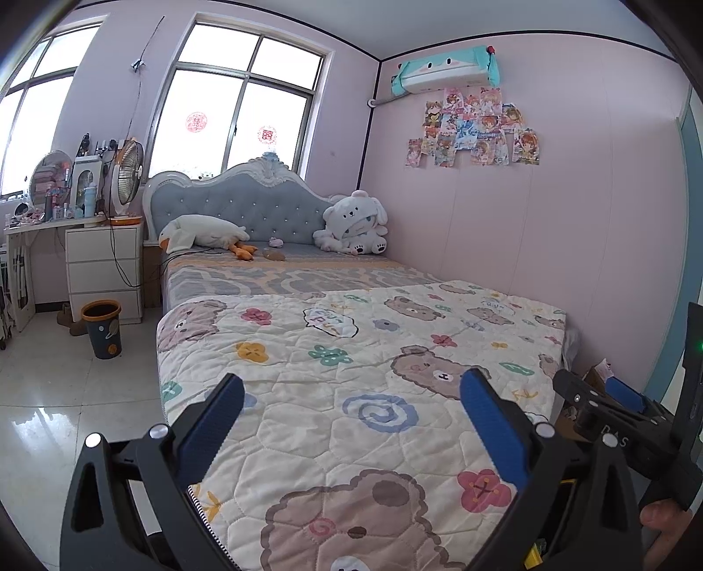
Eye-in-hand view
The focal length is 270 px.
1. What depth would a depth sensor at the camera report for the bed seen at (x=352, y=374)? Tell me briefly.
About 1.7 feet from the camera.
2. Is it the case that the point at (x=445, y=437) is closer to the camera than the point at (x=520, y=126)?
yes
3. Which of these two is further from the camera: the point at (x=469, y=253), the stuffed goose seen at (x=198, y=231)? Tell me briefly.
Farther: the point at (x=469, y=253)
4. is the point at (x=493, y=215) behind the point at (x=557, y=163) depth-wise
yes
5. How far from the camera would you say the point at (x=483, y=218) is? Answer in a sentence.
It's roughly 5.8 feet from the lens.
